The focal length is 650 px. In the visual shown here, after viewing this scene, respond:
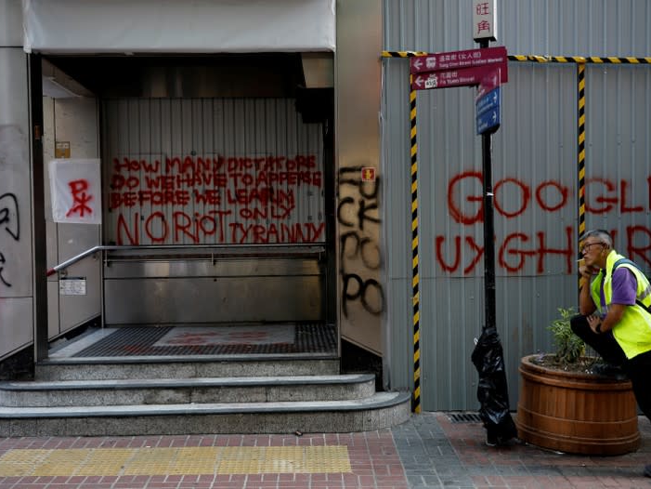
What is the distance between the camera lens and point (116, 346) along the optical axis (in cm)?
765

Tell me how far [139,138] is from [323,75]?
330 centimetres

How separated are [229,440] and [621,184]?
488cm

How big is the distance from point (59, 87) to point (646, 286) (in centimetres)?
709

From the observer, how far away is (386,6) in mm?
6786

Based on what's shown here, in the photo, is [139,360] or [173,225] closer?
[139,360]

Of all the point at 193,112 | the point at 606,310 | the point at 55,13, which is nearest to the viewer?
the point at 606,310

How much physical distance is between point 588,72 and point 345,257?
3.30m

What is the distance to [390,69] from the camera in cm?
682

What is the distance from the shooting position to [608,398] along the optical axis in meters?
5.56

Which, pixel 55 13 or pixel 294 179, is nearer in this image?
pixel 55 13

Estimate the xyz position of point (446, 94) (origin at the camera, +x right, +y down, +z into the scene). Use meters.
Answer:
(1.28, -1.59, 6.85)

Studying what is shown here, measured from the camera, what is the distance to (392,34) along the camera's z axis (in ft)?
22.3

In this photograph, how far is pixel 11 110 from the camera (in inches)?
262

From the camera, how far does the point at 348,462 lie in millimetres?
5467

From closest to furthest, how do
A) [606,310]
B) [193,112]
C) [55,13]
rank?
[606,310]
[55,13]
[193,112]

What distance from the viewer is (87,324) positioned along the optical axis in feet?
28.7

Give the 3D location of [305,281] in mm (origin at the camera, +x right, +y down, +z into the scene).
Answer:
(-272, 513, 9082)

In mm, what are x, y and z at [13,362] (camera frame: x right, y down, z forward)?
(-3217, 1211, 6723)

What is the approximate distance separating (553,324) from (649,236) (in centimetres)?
179

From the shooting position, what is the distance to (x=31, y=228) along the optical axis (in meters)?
6.74

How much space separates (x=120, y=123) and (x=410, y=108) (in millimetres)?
4356

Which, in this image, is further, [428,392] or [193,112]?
[193,112]
